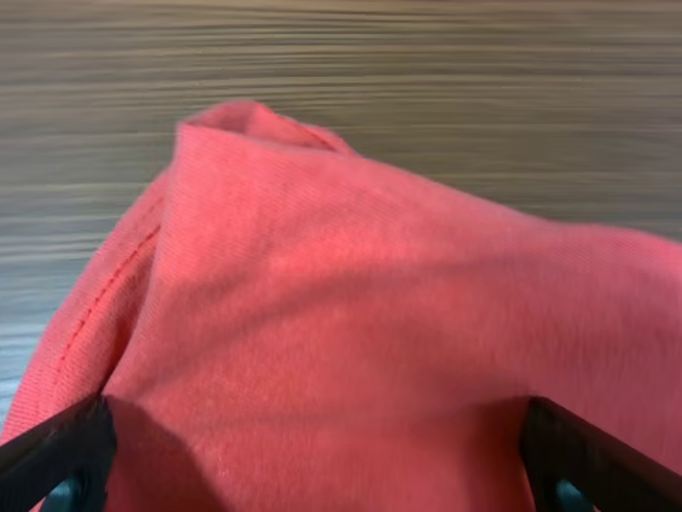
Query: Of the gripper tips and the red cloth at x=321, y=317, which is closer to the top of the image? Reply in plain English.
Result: The red cloth at x=321, y=317 is nearer the top of the image than the gripper tips.
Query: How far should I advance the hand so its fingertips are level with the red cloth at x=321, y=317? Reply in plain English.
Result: The axial distance from the jaws to the red cloth is 1.5 centimetres.
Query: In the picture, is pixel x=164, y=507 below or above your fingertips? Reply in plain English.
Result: Pixel x=164, y=507 appears below the fingertips in the picture.
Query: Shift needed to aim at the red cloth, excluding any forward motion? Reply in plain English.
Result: To face the red cloth head-on, the hand should translate 0.1 centimetres to the right and 1.5 centimetres up.
